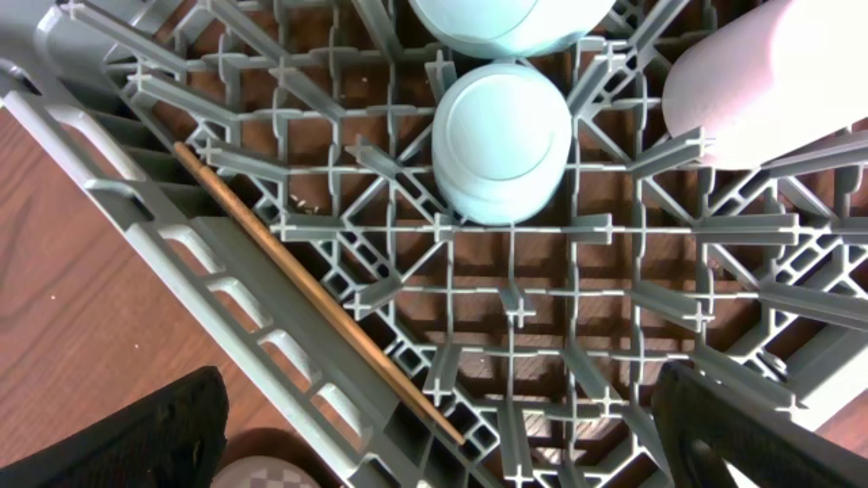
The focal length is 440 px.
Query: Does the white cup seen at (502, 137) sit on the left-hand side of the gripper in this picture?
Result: no
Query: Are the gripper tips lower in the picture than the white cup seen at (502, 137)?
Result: Yes.
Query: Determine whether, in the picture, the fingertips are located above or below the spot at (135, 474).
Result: The fingertips appear above the spot at (135, 474) in the picture.
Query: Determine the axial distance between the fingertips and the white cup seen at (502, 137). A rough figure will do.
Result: The white cup seen at (502, 137) is 4 in ahead.
